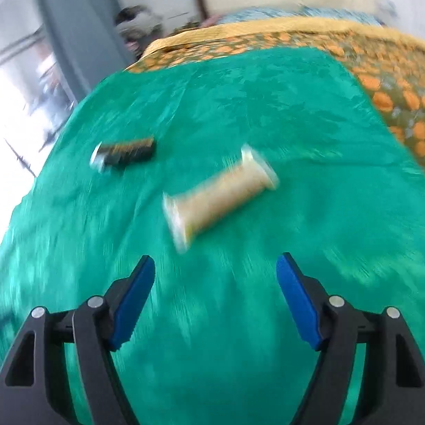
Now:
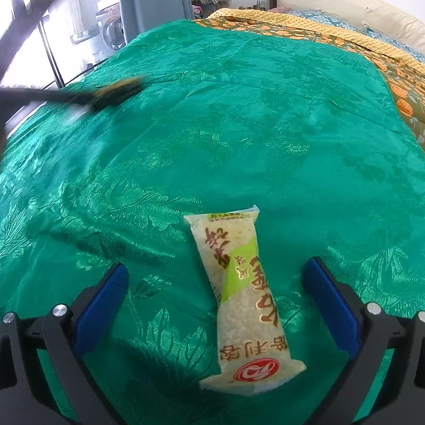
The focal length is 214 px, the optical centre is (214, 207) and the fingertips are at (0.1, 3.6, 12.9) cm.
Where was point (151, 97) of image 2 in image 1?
[98, 223]
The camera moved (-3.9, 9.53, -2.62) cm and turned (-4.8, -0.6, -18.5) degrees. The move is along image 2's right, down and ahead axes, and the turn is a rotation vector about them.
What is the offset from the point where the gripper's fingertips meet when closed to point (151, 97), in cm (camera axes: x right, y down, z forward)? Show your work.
Same point in image 1: (98, 223)
Lens distortion: too large to triangulate
Estimated depth: about 23.3 cm
Right of the camera: about -7.8 cm
Down from the camera: about -13.7 cm
From the fingertips = (right, down, depth) - fingertips = (-7.8, -13.7, 23.3) - (0.1, 3.6, 12.9) = (-7.9, -17.3, 10.4) cm
Between the fingers? no
